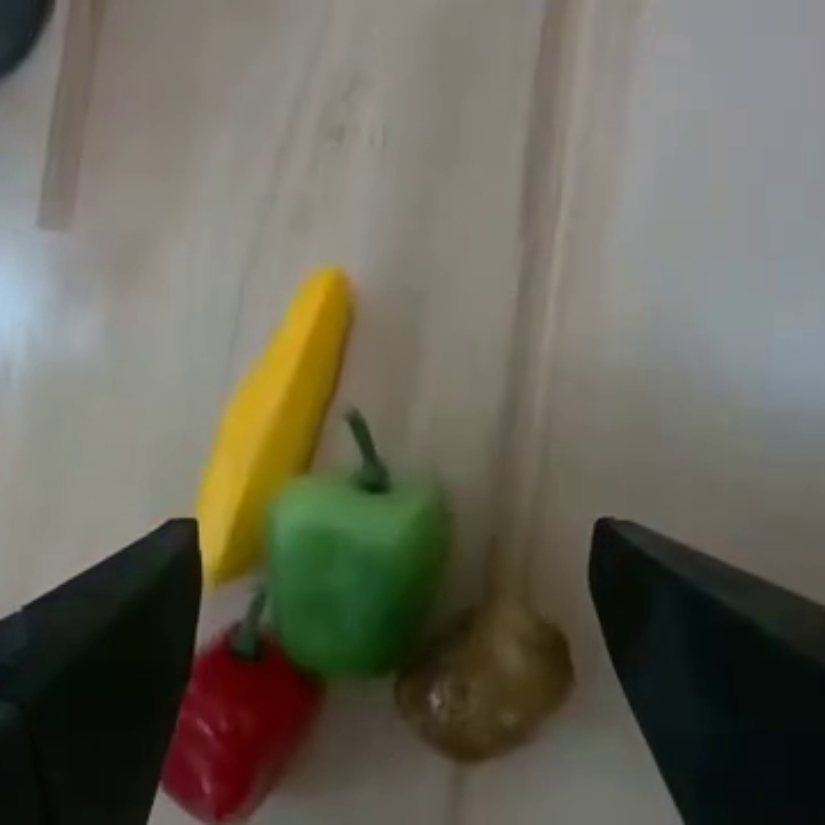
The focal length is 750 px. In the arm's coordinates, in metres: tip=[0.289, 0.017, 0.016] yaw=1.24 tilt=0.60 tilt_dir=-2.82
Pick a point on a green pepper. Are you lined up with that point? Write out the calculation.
Green pepper: at (360, 562)
Spot straight below the gripper: (413, 546)
Gap right in the image ≈ -0.007 m
Gap up in the image ≈ -0.002 m
Image right, in the arm's axes = (cos(yaw), sin(yaw)) = (cos(1.24), sin(1.24)) = (0.325, 0.946)
Image up, in the arm's axes = (-sin(yaw), cos(yaw)) = (-0.946, 0.325)
Move = gap right × image right + gap up × image up = -0.007 × (0.325, 0.946) + (-0.002) × (-0.946, 0.325) = (0.000, -0.007) m
Goal = tip + move = (0.289, 0.017) + (0.000, -0.007) = (0.289, 0.010) m
Length of the move = √(0.000² + (-0.007)²) = 0.007 m
Lined up (within 0.02 m)? 0.007 < 0.02, so yes
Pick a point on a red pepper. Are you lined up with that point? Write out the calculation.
Red pepper: at (234, 716)
Spot straight below the gripper: (413, 546)
Gap right in the image ≈ -0.032 m
Gap up in the image ≈ -0.029 m
Image right, in the arm's axes = (cos(yaw), sin(yaw)) = (cos(1.24), sin(1.24)) = (0.325, 0.946)
Image up, in the arm's axes = (-sin(yaw), cos(yaw)) = (-0.946, 0.325)
Move = gap right × image right + gap up × image up = -0.032 × (0.325, 0.946) + (-0.029) × (-0.946, 0.325) = (0.017, -0.040) m
Goal = tip + move = (0.289, 0.017) + (0.017, -0.040) = (0.306, -0.023) m
Length of the move = √(0.017² + (-0.040)²) = 0.043 m
Lined up (within 0.02 m)? 0.043 ≥ 0.02, so no
